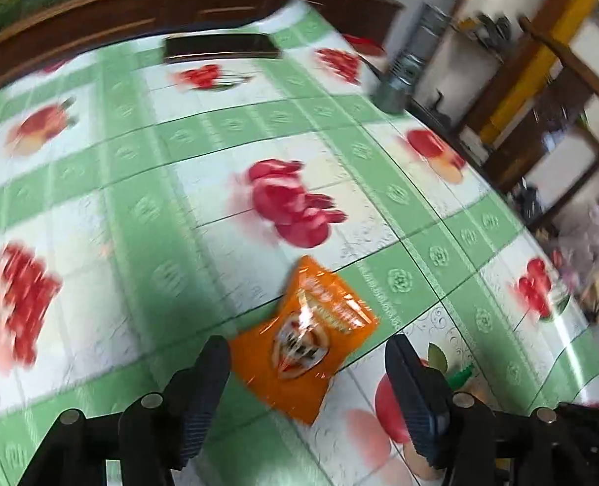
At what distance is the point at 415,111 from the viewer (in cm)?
35.1

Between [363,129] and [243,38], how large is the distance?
0.775ft

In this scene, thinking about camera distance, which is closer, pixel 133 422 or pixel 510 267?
pixel 133 422

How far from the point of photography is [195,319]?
16.5 cm

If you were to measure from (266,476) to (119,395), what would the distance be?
0.09 meters

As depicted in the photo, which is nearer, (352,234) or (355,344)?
(355,344)

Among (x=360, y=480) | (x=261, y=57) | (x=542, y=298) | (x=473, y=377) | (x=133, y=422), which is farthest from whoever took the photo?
(x=261, y=57)

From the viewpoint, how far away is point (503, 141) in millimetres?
673

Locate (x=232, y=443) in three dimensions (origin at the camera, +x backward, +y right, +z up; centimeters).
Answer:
(-13.4, -3.7, -10.6)

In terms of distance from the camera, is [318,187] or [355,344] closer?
[355,344]

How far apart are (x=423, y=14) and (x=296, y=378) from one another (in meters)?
0.35

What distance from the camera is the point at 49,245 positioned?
0.16m

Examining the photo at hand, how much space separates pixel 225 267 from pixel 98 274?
85mm

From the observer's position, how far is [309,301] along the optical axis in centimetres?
17.4

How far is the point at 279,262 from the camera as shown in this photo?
0.652 feet

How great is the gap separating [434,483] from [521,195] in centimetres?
117.6

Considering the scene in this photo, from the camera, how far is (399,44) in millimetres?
1286

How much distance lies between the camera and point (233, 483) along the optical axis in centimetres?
12.1

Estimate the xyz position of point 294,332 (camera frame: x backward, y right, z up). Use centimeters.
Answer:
(-16.4, -0.3, -5.0)

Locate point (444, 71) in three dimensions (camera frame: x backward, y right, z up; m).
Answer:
(-1.076, 0.630, 0.771)

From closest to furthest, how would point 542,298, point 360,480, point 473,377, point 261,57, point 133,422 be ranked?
point 133,422, point 360,480, point 473,377, point 542,298, point 261,57

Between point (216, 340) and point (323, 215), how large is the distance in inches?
5.67

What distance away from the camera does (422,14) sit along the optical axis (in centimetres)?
23.6
